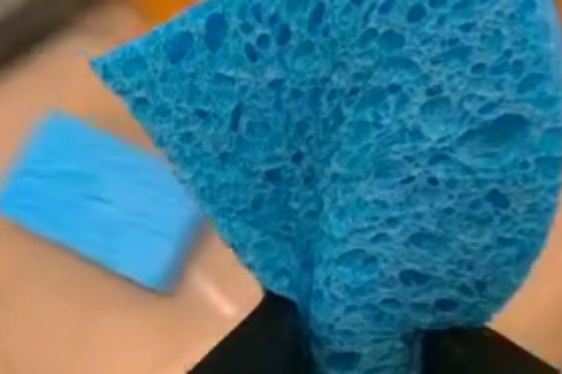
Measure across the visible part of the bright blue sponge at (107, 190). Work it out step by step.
True size ≈ 6.2 cm
Opposite edges: (77, 251), (130, 144)
Size in the image = √((130 - 77)² + (251 - 144)²) = 119 px
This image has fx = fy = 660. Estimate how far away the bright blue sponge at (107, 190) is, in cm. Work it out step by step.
Distance = focal length · true size / size in the image = 660 · 6.2 / 119 = 34.4 cm
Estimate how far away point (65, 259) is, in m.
0.345
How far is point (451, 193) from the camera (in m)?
0.084
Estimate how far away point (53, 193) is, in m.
0.345
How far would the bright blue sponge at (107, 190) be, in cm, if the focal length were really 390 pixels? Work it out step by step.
Distance = focal length · true size / size in the image = 390 · 6.2 / 119 = 20.3 cm
